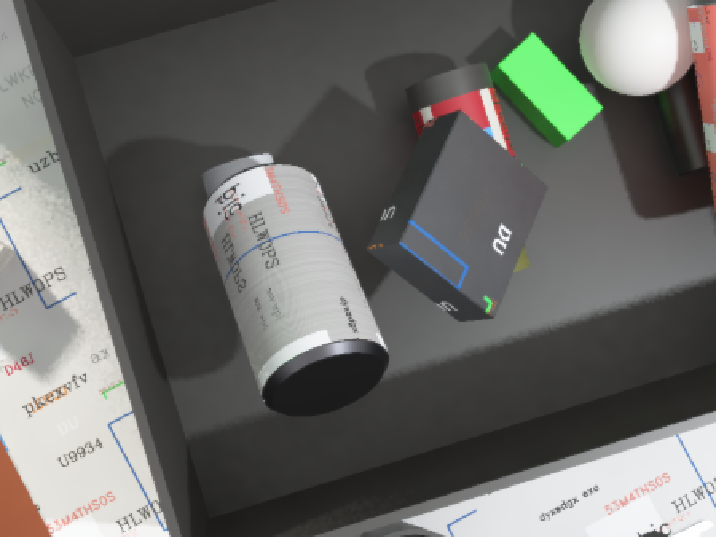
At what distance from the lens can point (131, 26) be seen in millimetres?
677

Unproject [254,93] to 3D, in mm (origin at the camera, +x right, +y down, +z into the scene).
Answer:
(-63, -107, 711)

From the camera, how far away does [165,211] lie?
70.2cm

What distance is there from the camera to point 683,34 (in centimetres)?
64.8

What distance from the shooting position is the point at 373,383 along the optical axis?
58.8cm

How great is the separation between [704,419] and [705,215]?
21.3 centimetres

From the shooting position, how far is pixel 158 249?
70.1 centimetres

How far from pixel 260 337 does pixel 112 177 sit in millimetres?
190

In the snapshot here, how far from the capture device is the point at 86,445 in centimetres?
69.3

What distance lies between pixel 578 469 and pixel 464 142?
0.746 feet

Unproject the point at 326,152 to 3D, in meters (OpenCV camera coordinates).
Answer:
(-0.019, -0.071, 0.712)

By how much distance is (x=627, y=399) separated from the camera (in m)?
0.677

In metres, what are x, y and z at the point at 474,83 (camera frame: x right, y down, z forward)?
(0.066, -0.105, 0.668)

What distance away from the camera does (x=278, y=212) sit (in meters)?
0.592

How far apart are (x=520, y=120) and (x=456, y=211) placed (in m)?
0.140

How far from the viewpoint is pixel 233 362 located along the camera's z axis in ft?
2.297
